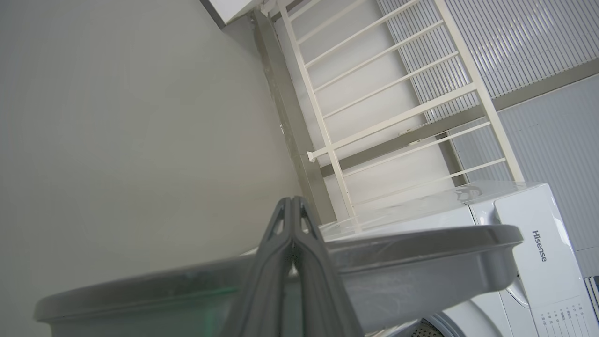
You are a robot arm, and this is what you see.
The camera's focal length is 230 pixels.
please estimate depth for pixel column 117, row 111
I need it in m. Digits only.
0.579
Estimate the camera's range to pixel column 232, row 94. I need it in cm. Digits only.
101.8
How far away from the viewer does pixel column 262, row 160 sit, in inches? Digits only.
41.0
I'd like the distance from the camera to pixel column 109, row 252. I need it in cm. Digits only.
46.9
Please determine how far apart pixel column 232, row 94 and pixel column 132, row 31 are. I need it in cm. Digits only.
41.3
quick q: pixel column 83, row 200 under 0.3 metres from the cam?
nope
